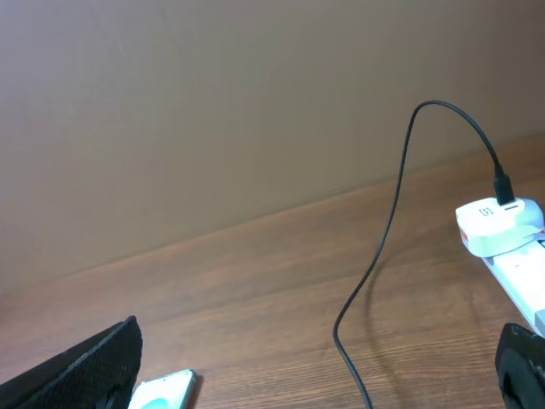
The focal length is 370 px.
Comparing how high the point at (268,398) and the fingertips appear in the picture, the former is lower.
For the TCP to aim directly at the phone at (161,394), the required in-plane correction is 0.15 metres left and 0.24 metres down.
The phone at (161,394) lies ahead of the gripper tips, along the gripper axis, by 0.17 metres.
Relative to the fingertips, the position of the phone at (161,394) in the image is lower.
